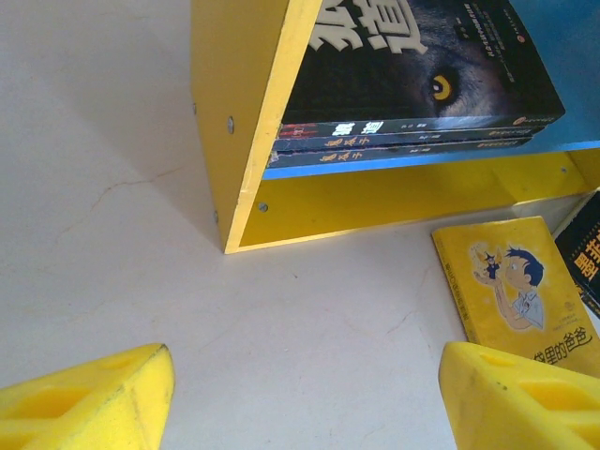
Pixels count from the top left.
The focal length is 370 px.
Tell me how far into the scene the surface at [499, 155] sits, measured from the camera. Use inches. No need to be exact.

I'd say 11 in.

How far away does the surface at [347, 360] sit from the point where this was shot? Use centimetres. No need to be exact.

Close to 33 cm.

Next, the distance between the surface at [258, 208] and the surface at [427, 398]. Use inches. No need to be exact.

Best guess: 9 in.

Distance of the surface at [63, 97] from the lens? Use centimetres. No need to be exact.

Depth: 36 cm.

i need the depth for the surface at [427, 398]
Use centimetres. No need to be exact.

Somewhere near 33 cm.

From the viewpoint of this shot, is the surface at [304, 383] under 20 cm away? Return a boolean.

False

